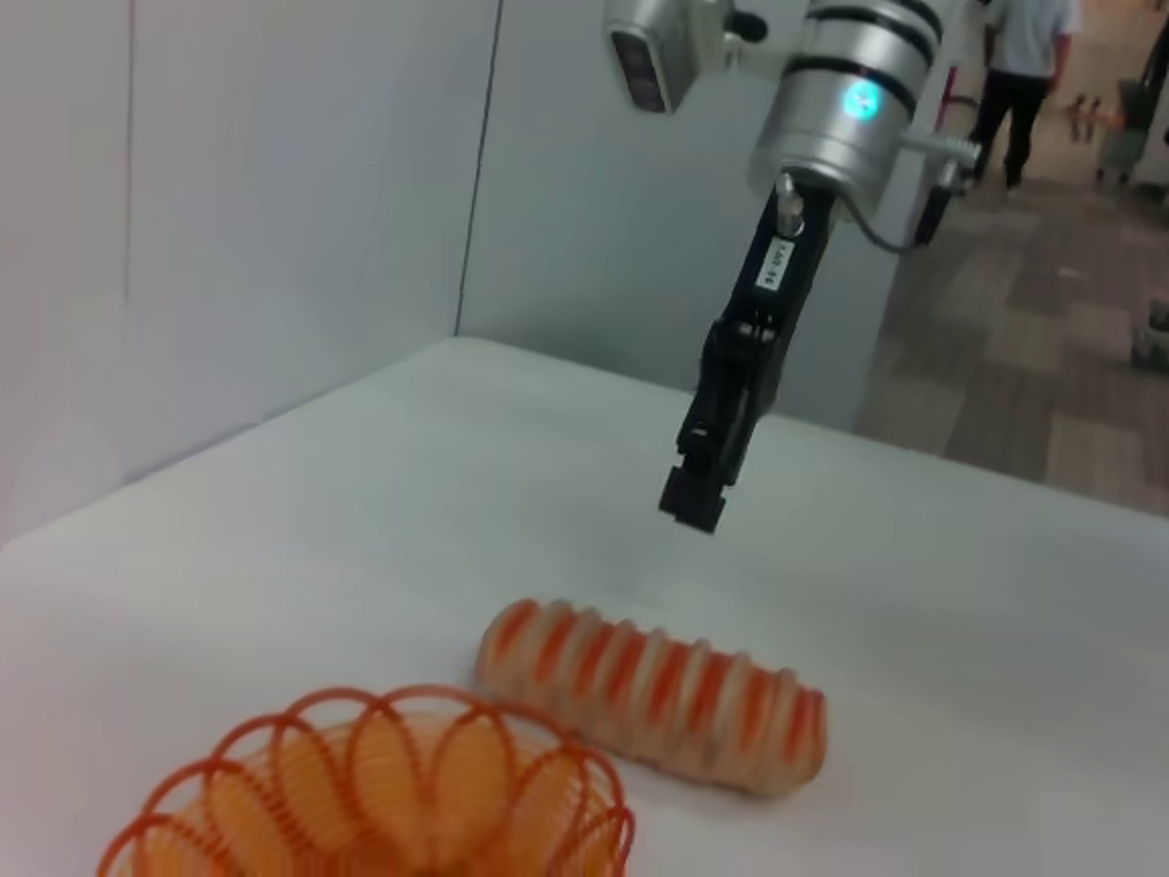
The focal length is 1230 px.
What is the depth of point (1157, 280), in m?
4.88
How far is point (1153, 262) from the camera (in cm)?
522.0
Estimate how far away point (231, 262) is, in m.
0.67
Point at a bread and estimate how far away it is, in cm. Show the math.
Location: (655, 691)
Edges: (482, 639), (826, 754)
Size in the image = √((826 - 482)² + (754 - 639)²) = 363 px
Actual size ≈ 13.7 cm
Depth = focal length × actual size / size in the image = 1230 × 13.7 / 363 = 46.4 cm
